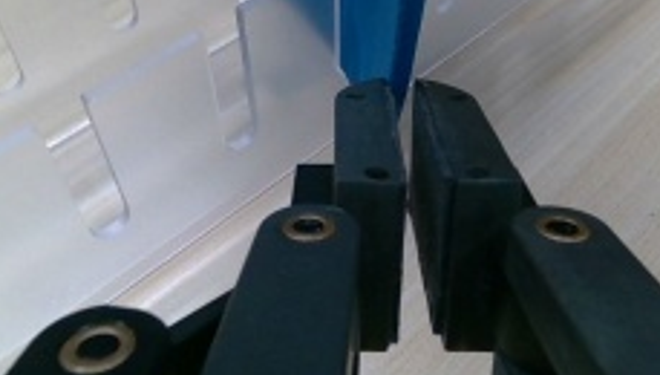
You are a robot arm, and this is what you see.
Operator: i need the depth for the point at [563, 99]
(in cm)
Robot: 20.3 cm.
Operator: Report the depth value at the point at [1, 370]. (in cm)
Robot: 16.6 cm.
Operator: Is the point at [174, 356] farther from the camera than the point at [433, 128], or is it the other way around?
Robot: The point at [433, 128].
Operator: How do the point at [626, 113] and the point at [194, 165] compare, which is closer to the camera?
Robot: The point at [194, 165].
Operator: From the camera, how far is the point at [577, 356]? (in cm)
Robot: 6.0 cm.
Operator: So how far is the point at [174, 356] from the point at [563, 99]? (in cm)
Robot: 17.2 cm.
